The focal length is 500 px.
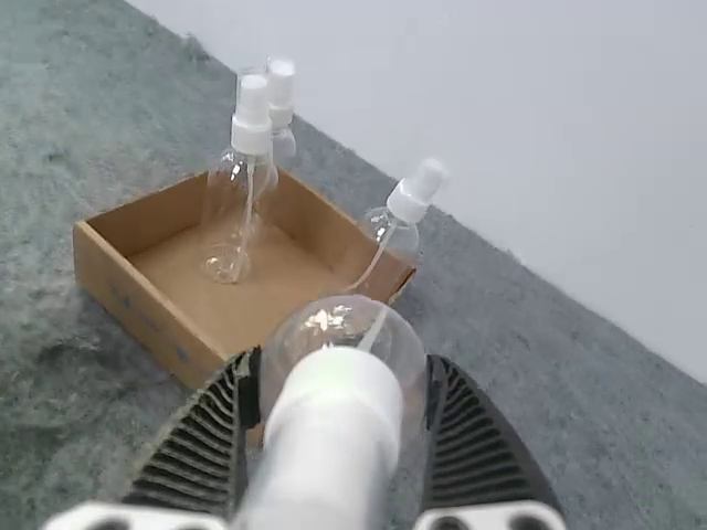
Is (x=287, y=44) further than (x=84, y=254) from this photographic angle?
Yes

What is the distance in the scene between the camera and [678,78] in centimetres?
39.3

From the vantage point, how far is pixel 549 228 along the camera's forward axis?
0.510m

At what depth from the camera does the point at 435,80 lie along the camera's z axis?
496 millimetres

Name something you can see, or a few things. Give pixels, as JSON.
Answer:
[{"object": "bottle", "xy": [331, 329]}]

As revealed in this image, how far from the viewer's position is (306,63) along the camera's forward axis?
568 mm

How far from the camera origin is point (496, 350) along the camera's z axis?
0.459 m

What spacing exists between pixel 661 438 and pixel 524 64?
1.203 ft

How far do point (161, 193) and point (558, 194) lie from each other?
1.179ft

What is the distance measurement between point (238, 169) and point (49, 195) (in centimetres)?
18.3

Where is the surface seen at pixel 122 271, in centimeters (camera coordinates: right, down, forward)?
(-14.9, 0.3, 31.0)

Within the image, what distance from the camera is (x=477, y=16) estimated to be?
0.447 meters

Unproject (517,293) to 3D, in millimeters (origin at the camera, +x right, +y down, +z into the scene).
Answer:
(163, 29, 526)

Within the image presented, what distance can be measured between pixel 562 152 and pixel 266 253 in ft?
0.947

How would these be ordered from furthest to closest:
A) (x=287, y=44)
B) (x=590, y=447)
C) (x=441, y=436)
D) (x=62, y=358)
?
(x=287, y=44), (x=590, y=447), (x=62, y=358), (x=441, y=436)

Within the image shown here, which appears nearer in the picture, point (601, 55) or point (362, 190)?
point (601, 55)

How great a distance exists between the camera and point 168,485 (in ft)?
0.271

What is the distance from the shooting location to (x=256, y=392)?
0.119 meters
